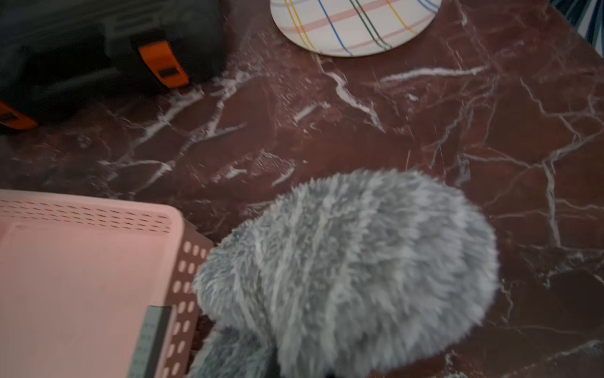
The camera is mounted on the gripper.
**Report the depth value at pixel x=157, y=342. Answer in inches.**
6.0

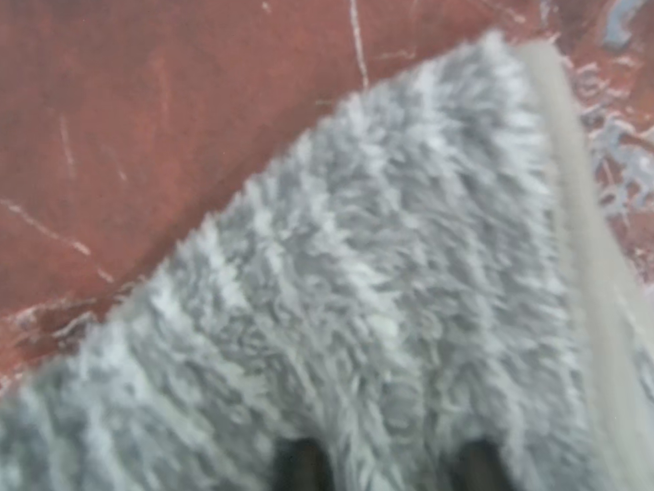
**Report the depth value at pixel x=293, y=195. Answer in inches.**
3.5

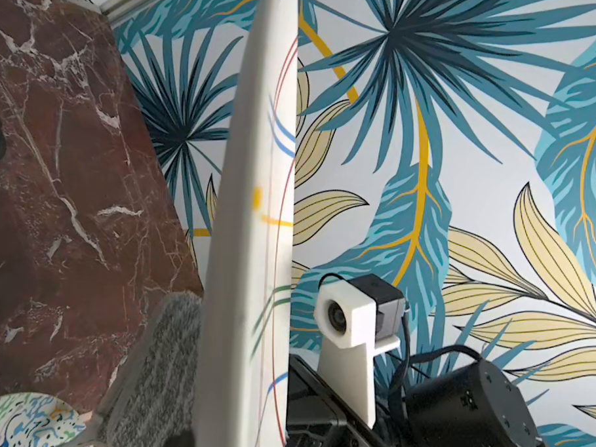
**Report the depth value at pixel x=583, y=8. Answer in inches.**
29.1

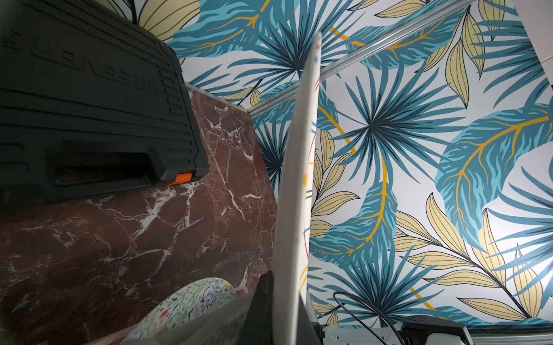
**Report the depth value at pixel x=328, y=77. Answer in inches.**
31.5

